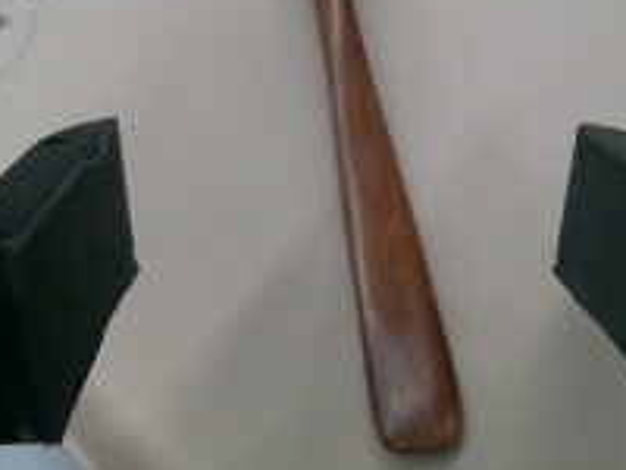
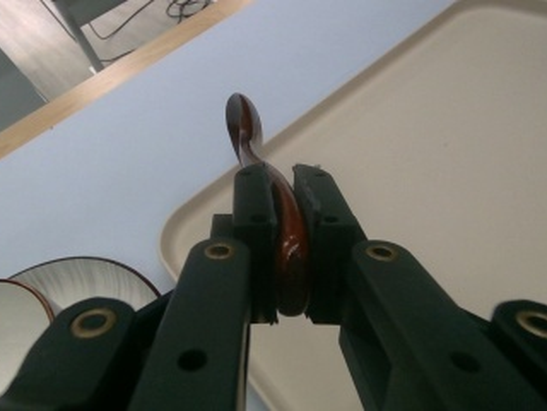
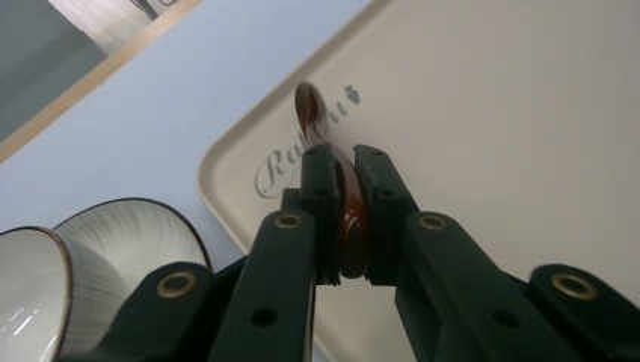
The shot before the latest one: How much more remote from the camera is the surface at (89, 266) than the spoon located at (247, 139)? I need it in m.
around 0.067 meters
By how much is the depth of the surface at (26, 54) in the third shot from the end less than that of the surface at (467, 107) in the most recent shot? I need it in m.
0.033 meters
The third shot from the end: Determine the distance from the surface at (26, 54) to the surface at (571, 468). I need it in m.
around 0.151 meters
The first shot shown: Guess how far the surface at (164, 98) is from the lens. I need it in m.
around 0.155 meters
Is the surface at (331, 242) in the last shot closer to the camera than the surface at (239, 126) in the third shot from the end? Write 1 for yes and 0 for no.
1
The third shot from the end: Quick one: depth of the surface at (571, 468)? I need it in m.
around 0.122 meters
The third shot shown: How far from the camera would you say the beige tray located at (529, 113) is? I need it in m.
around 0.184 meters
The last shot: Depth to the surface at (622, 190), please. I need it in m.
around 0.152 meters
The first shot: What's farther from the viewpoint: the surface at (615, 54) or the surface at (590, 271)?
the surface at (615, 54)
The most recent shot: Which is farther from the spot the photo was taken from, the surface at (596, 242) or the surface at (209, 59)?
the surface at (209, 59)
